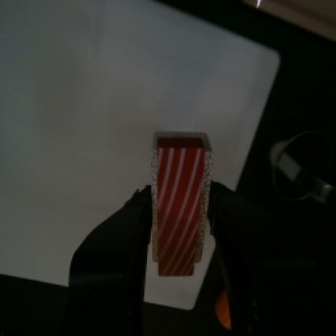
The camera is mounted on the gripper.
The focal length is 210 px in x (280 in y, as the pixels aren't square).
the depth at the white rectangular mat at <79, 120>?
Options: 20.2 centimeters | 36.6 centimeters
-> 20.2 centimeters
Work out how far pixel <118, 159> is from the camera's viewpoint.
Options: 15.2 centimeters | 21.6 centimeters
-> 21.6 centimeters
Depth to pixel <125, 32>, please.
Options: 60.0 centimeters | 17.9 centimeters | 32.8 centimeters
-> 17.9 centimeters
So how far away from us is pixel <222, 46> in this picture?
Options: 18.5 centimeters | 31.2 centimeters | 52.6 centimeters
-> 18.5 centimeters
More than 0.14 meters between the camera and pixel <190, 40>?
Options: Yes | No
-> Yes
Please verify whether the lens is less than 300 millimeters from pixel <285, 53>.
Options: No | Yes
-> Yes
